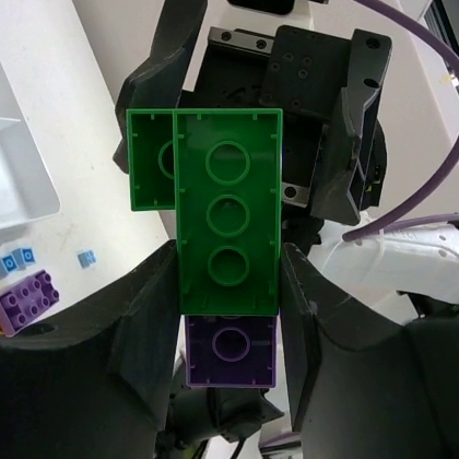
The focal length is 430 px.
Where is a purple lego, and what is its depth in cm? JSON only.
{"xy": [231, 350], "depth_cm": 14.9}
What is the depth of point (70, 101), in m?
0.62
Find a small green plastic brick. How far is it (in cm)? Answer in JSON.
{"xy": [150, 128], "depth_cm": 14.3}
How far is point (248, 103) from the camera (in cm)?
23.4
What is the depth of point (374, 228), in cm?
35.8
